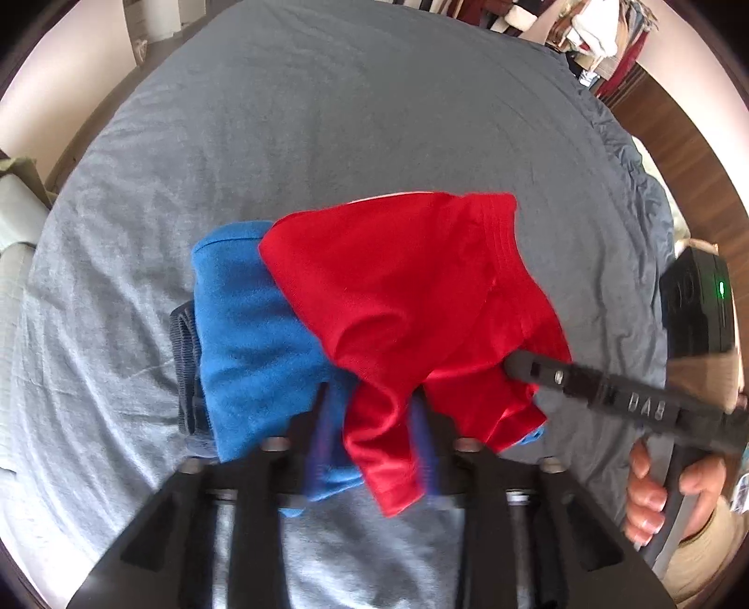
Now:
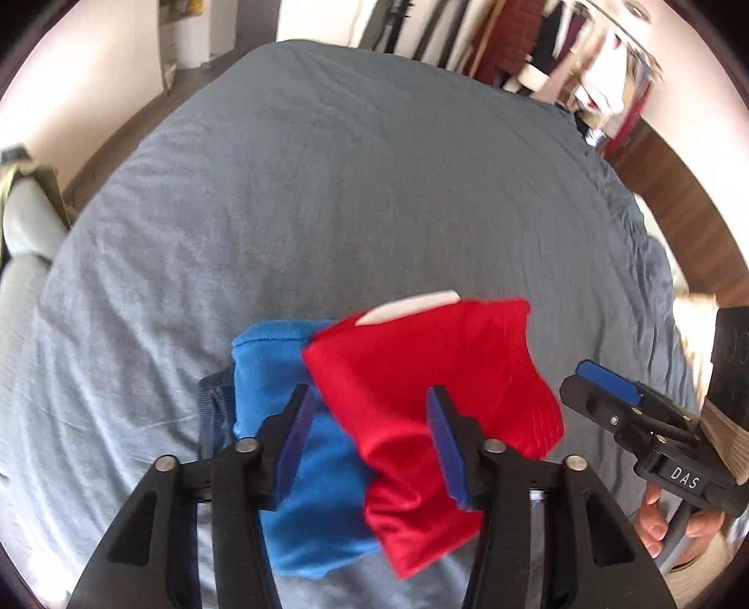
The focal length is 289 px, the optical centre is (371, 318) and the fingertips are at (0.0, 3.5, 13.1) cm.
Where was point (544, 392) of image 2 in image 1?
[536, 297]
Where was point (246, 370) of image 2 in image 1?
[204, 275]
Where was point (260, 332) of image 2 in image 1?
[218, 235]
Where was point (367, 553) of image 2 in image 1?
[349, 485]
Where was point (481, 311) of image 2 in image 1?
[455, 204]
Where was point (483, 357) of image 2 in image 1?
[459, 253]
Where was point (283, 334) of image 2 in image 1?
[241, 234]
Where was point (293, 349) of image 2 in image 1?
[252, 248]
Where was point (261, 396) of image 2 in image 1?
[217, 299]
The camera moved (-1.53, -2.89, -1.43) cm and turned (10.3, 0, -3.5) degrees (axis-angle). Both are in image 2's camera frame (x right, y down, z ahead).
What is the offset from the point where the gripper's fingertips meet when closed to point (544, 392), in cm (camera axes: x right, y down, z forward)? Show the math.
In image 1: (536, 297)
Lens distortion: too large to triangulate
Depth ≈ 17.3 cm
Right of the camera ≈ 12.2 cm
Down from the camera ≈ 5.2 cm
From the fingertips = (right, down, depth) - fingertips = (12.2, 5.2, 17.3) - (0.0, 3.5, 13.1) = (12.2, 1.7, 4.2) cm
Between the fingers? no
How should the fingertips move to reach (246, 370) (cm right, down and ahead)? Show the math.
In image 1: (204, 275)
Lens distortion: too large to triangulate
Depth ≈ 13.7 cm
Right of the camera ≈ -6.4 cm
Down from the camera ≈ 2.6 cm
From the fingertips = (right, down, depth) - fingertips = (-6.4, 2.6, 13.7) - (0.0, 3.5, 13.1) = (-6.4, -0.9, 0.6) cm
Between the fingers? no
